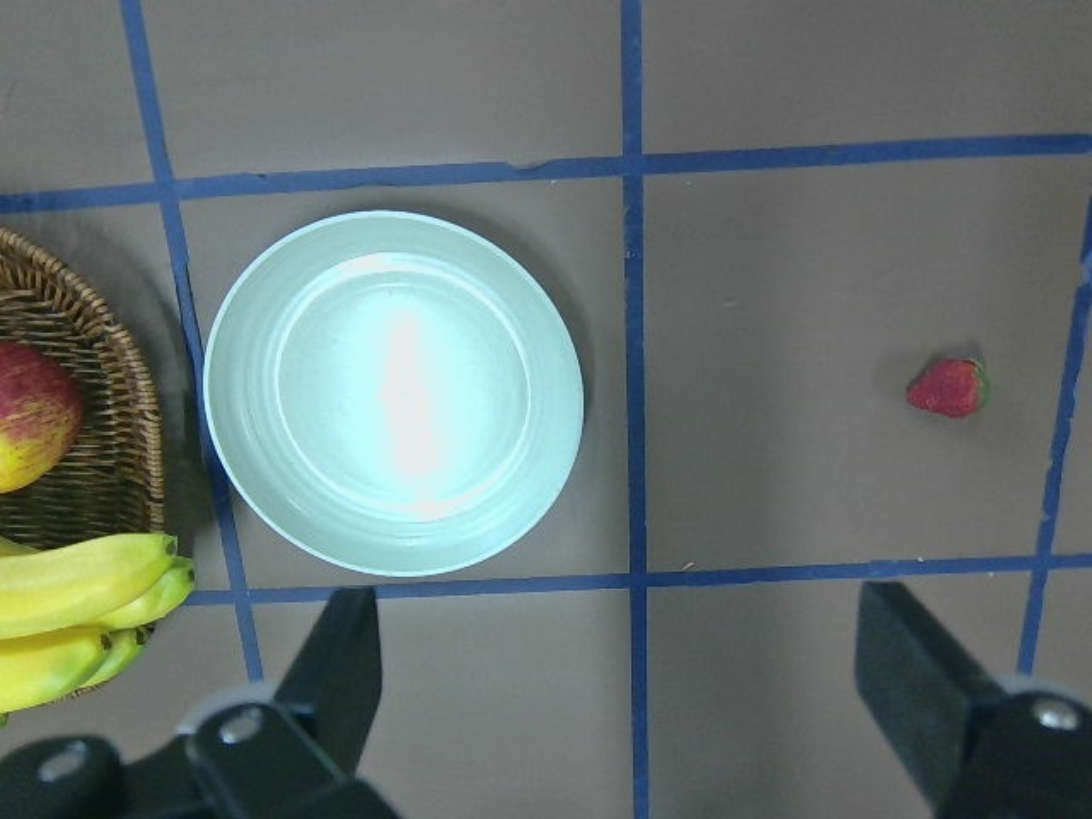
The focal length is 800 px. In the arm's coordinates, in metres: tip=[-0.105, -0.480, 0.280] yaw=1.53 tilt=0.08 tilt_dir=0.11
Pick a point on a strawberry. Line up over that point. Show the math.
Strawberry: at (952, 388)
Where the gripper would land: (585, 332)
Error right in the picture ≈ 0.189 m
Error up in the picture ≈ -0.028 m
Picture right, in the arm's axes = (cos(yaw), sin(yaw)) = (cos(1.53), sin(1.53)) = (0.041, 0.999)
Picture up, in the arm's axes = (-sin(yaw), cos(yaw)) = (-0.999, 0.041)
Move = error right × picture right + error up × picture up = 0.189 × (0.041, 0.999) + (-0.028) × (-0.999, 0.041) = (0.036, 0.188) m
Goal = tip + move = (-0.105, -0.480) + (0.036, 0.188) = (-0.069, -0.292) m
Length of the move = √(0.036² + 0.188²) = 0.191 m
Lined up to begin with (within 0.02 m)? 0.191 ≥ 0.02, so no
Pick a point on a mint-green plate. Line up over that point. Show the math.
Mint-green plate: at (396, 393)
Where the gripper would land: (585, 332)
Error right in the picture ≈ -0.102 m
Error up in the picture ≈ -0.029 m
Picture right, in the arm's axes = (cos(yaw), sin(yaw)) = (cos(1.53), sin(1.53)) = (0.041, 0.999)
Picture up, in the arm's axes = (-sin(yaw), cos(yaw)) = (-0.999, 0.041)
Move = error right × picture right + error up × picture up = -0.102 × (0.041, 0.999) + (-0.029) × (-0.999, 0.041) = (0.025, -0.103) m
Goal = tip + move = (-0.105, -0.480) + (0.025, -0.103) = (-0.080, -0.583) m
Length of the move = √(0.025² + (-0.103)²) = 0.106 m
Lined up to begin with (within 0.02 m)? 0.106 ≥ 0.02, so no
